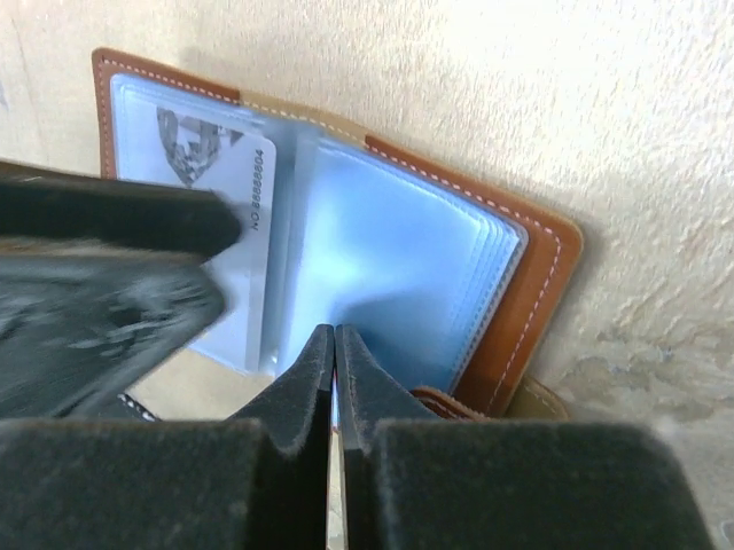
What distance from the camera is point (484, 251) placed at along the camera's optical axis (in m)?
0.11

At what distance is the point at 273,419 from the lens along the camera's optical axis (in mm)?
77

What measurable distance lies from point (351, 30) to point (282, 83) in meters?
0.03

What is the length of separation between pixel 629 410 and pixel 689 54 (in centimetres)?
7.1

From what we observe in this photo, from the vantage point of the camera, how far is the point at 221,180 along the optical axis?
14.6 centimetres

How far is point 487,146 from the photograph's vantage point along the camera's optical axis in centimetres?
11.2

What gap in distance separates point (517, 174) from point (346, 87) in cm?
5.1

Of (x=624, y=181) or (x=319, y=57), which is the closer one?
(x=624, y=181)

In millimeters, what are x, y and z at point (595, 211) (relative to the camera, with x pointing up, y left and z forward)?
(13, -46, 102)

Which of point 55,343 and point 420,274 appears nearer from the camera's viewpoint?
point 55,343

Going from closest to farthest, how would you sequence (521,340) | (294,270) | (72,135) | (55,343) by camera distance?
(55,343) < (521,340) < (294,270) < (72,135)

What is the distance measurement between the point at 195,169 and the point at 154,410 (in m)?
0.20

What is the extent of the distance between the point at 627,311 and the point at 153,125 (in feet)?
0.45

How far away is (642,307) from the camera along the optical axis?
102 mm

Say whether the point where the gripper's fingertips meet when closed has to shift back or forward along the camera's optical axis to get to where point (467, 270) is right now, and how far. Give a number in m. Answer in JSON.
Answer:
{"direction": "back", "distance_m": 0.033}

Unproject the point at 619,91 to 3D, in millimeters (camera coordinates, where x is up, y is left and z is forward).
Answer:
(34, -46, 93)

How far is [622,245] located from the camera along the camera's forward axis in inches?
3.97

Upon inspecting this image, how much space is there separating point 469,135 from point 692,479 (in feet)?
0.29

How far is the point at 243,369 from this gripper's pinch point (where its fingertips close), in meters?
0.05

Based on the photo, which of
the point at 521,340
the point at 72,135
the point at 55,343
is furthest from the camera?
the point at 72,135

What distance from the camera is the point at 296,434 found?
0.07 m

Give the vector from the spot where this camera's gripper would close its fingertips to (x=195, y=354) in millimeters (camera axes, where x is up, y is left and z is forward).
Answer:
(-20, 72, 82)

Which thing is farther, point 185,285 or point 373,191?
point 373,191

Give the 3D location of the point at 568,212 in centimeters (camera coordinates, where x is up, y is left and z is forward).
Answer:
(1.3, -4.2, 10.6)

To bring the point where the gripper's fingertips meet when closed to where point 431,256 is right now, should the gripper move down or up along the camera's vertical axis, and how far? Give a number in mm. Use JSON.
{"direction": "up", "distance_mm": 22}

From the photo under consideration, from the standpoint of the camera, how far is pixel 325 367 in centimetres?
10.7

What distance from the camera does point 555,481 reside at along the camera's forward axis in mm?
32
